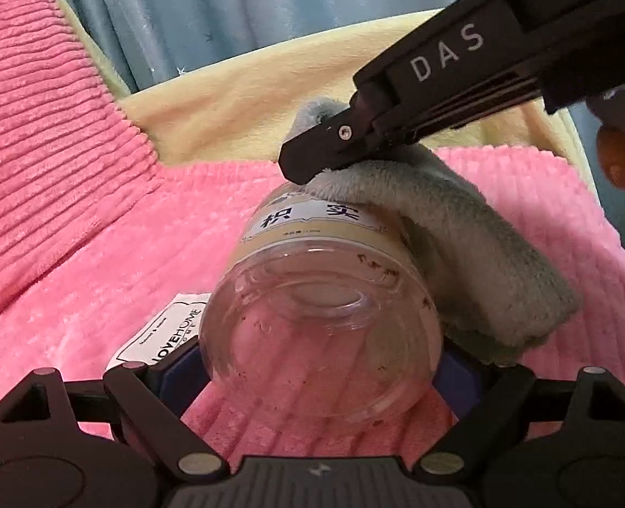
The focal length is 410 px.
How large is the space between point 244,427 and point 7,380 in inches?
9.27

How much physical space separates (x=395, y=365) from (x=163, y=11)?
0.863 meters

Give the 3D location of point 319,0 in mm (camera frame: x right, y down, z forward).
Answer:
(10, -465, 652)

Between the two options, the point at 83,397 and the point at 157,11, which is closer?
the point at 83,397

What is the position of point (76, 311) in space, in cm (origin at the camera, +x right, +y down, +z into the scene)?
(-22.6, 5.6, 34.3)

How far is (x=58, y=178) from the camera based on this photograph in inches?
19.97

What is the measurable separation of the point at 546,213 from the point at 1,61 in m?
0.735

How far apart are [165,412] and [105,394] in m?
0.024

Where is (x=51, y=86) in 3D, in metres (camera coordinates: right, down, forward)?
(-0.423, -0.267, 0.524)

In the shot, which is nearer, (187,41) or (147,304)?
(147,304)

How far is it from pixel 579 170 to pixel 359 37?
1.150ft

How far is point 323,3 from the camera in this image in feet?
2.137

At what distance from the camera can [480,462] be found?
0.199 feet

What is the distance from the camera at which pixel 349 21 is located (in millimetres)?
654

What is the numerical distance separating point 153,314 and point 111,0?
2.367 feet

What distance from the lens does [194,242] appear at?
41.9cm

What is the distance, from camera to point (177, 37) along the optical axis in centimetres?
73.5

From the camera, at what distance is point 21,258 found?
422 mm

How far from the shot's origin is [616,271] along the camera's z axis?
23.0cm

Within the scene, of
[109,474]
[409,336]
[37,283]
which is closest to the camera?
[109,474]

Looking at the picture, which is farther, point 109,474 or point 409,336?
point 409,336

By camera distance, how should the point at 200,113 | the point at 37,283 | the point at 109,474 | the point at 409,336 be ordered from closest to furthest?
1. the point at 109,474
2. the point at 409,336
3. the point at 37,283
4. the point at 200,113

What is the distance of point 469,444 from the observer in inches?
2.54
